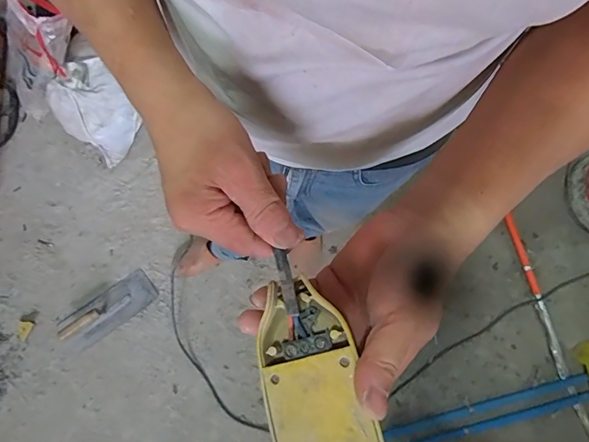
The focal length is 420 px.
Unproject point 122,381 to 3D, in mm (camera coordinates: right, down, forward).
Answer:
(-476, 443, 1142)

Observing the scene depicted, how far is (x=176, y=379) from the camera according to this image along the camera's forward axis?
1148 mm

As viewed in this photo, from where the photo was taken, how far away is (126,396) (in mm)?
1128

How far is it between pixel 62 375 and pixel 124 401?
7.39 inches

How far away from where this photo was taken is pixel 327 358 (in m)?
0.247

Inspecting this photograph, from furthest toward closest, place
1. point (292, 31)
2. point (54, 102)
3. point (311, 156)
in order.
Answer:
point (54, 102)
point (311, 156)
point (292, 31)

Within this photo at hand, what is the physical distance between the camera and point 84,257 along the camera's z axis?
121.5 centimetres

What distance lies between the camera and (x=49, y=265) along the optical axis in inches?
47.15

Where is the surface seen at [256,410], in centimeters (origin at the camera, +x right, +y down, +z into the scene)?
(-10.5, 52.1, 115.1)

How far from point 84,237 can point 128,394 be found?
468 millimetres

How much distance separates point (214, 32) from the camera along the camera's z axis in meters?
0.280

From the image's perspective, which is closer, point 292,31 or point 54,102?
point 292,31

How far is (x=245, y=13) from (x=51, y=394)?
3.992 ft

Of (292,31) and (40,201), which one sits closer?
(292,31)

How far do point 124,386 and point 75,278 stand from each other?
33.9 centimetres

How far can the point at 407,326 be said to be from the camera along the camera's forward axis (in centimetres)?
23.5

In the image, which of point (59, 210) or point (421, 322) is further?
point (59, 210)

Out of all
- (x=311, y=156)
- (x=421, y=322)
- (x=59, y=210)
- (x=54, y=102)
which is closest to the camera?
(x=421, y=322)

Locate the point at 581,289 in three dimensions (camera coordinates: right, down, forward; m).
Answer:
(0.850, 0.203, 1.284)

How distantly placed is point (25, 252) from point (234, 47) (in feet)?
3.938

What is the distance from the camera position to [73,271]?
1200mm

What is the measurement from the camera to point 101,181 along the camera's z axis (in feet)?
4.169

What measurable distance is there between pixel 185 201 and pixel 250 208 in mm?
38
